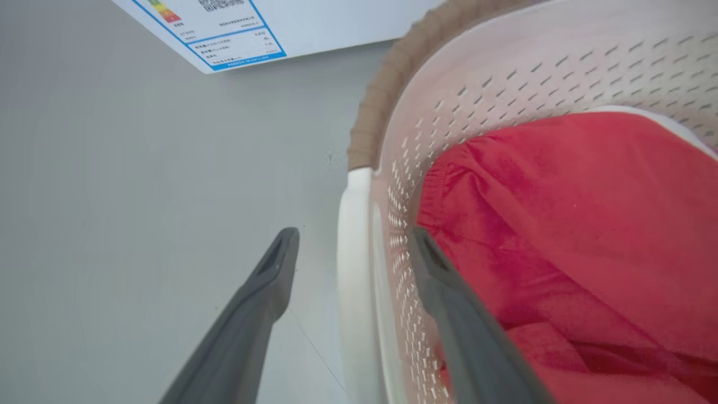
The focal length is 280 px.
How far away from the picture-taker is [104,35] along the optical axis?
0.29 m

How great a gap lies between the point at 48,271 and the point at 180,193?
189 mm

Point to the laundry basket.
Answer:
(387,83)

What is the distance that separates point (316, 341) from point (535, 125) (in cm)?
23.5

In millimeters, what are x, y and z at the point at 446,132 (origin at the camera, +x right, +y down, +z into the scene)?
(50, -34, 154)

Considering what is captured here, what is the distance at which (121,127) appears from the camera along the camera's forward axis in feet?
0.97

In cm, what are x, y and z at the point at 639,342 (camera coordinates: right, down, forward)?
(15.1, 7.9, 13.8)

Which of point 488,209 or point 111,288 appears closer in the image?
point 488,209

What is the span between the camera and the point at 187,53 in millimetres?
223

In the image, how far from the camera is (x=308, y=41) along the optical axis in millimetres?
227

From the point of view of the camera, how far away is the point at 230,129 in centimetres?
27.1

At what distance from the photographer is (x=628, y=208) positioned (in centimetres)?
14.5

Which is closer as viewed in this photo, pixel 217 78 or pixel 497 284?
pixel 497 284

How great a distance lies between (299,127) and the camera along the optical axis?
0.26m

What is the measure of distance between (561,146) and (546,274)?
2.93 inches

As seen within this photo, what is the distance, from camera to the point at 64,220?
28.1 centimetres

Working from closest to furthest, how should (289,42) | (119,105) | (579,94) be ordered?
(579,94), (289,42), (119,105)

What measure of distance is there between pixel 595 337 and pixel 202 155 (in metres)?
0.34
